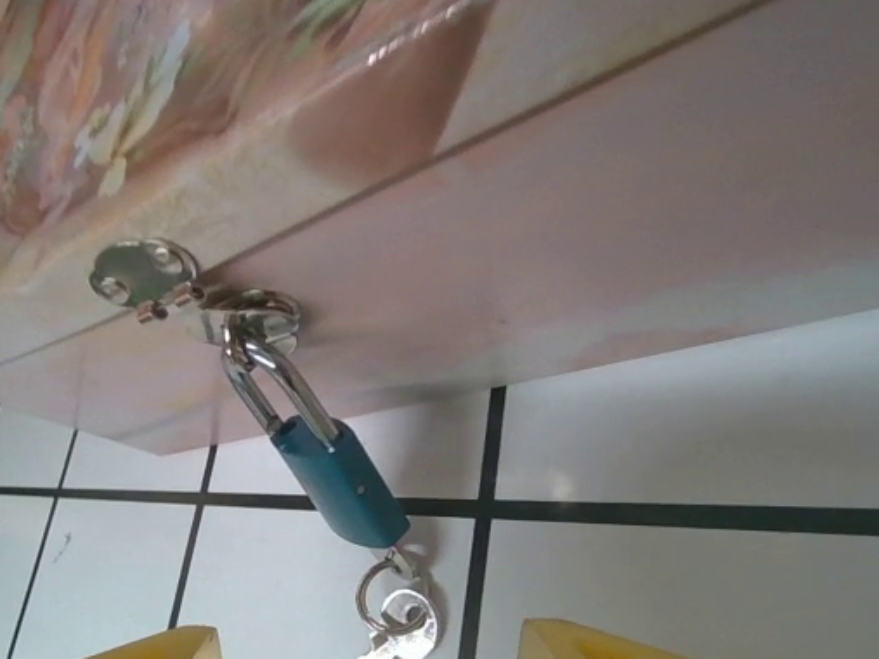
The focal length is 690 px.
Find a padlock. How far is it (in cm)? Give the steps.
Position in the image: (318, 446)
Edges: (284, 459), (340, 421)
Apparent span = √((340 - 284)² + (459 - 421)²) = 68 px
Actual span ≈ 1.3 cm
Distance from the camera = focal length · actual span / apparent span = 690 · 1.3 / 68 = 13.2 cm
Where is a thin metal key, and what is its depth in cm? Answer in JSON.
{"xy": [403, 606], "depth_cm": 14.5}
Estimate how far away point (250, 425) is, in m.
0.189
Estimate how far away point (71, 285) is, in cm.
11.8
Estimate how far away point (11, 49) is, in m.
0.190
